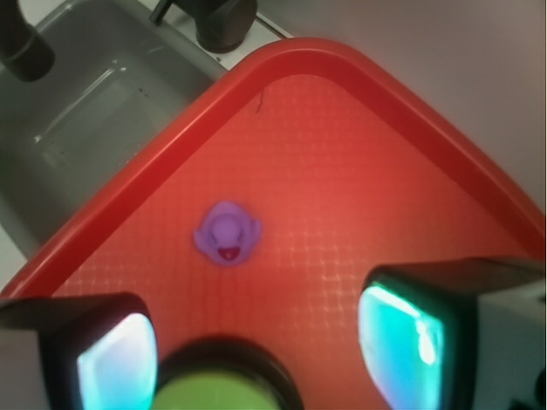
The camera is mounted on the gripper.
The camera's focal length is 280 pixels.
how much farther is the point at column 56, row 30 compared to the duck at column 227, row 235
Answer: 6.6cm
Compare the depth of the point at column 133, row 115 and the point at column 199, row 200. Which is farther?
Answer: the point at column 133, row 115
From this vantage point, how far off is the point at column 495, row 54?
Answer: 12.6cm
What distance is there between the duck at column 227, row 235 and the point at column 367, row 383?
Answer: 10.7cm
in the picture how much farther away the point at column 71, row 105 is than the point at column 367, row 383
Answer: 7.9cm
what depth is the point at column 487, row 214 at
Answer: 16.4cm
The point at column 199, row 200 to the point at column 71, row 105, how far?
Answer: 15.5cm
